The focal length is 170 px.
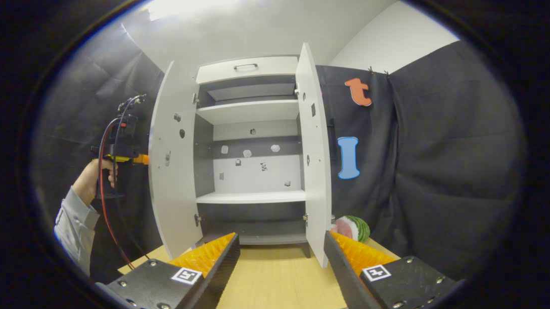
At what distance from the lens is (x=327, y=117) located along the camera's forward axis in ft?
3.37

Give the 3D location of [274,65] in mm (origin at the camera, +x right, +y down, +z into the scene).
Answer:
(-6, -504, 688)

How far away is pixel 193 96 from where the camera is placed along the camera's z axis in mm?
633

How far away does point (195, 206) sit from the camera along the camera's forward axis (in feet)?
2.03

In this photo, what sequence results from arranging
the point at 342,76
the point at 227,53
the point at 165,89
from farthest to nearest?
the point at 227,53 → the point at 342,76 → the point at 165,89

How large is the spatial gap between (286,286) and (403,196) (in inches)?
40.81

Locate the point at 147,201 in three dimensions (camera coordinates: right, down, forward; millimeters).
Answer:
(-940, 355, 861)

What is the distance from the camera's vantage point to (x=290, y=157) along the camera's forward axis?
0.93 m

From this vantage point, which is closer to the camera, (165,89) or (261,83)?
(165,89)

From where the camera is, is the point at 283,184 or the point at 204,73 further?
the point at 283,184

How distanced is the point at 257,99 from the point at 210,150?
1.455ft

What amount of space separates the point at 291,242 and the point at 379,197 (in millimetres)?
776

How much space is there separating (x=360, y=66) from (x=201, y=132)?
1861 millimetres

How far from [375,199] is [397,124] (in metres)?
0.68

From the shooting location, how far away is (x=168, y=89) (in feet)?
1.43

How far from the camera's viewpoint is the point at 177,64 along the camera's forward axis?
452 millimetres

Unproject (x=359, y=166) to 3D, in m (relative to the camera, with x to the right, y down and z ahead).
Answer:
(0.580, 0.080, 0.999)

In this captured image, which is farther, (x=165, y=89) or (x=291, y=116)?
(x=291, y=116)

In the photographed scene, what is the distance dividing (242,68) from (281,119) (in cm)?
41.4

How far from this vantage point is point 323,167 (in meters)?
0.39

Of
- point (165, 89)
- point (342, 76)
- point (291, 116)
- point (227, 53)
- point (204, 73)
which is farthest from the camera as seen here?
point (227, 53)

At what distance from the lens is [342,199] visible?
1.00 meters

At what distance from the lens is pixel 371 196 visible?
38.66 inches
